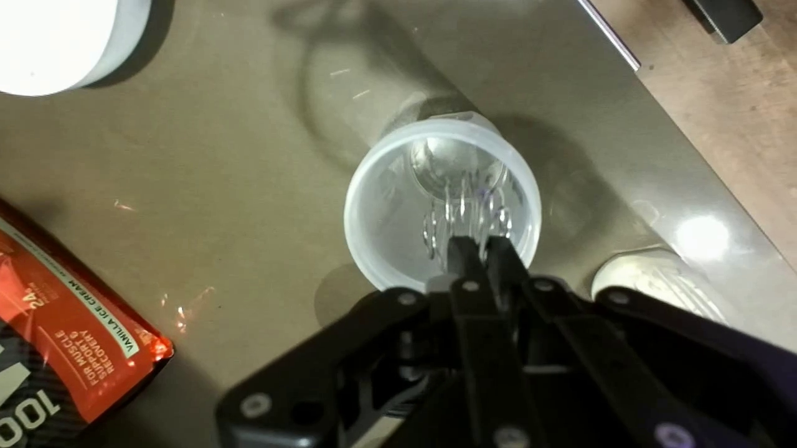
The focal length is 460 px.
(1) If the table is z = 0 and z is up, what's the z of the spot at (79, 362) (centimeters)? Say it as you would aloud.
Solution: eight centimetres
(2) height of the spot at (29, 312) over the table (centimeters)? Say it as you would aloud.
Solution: eight centimetres
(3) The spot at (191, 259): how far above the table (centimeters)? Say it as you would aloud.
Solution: zero centimetres
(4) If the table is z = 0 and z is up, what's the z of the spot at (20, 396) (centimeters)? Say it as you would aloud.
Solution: twelve centimetres
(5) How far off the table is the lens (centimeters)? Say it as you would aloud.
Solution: thirty-two centimetres
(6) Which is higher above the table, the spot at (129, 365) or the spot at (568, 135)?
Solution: the spot at (129, 365)
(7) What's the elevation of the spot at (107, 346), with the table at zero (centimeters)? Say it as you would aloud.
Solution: five centimetres
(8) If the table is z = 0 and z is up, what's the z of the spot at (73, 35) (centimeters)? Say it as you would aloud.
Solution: six centimetres
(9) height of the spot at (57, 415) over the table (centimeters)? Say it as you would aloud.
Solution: eleven centimetres
